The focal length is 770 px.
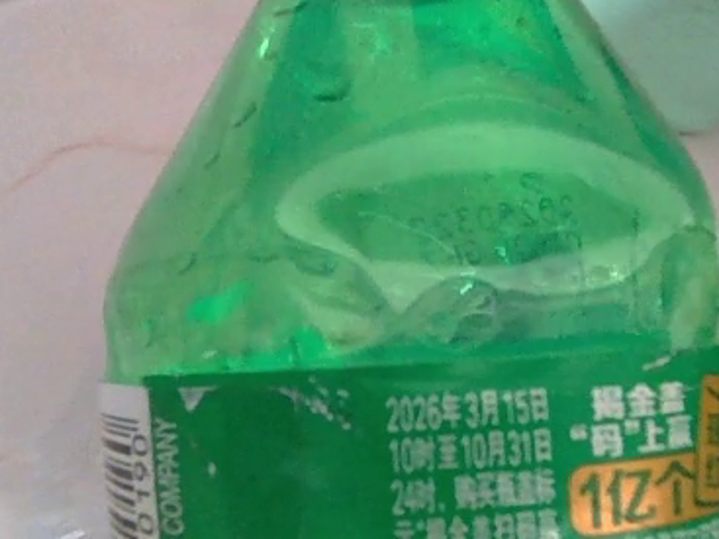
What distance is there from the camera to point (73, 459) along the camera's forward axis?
0.691 ft

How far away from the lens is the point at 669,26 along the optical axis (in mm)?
329

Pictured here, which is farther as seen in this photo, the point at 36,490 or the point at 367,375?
the point at 36,490

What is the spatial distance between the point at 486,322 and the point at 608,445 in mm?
11

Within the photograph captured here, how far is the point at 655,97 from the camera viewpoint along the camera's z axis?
1.191 feet

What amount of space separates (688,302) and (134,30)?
278mm

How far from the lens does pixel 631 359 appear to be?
1.85 inches

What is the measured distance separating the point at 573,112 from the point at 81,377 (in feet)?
0.65

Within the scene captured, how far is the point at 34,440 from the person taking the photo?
210 mm

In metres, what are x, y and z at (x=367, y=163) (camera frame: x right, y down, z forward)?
(0.001, -0.007, 0.054)

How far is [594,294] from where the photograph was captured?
48 mm

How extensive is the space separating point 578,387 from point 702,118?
374mm

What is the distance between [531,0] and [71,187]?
0.22m

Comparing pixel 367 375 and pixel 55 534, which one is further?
pixel 55 534

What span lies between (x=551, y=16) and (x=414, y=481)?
1.49 inches

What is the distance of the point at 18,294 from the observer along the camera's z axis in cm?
23.0

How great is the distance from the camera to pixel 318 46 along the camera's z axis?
62 millimetres

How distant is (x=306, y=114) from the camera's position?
0.193 ft

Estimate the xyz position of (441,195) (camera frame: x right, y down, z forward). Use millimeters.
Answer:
(6, -5, 52)

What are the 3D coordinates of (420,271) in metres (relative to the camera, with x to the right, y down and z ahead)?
(0.004, 0.000, 0.049)

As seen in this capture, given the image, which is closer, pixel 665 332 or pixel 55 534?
pixel 665 332
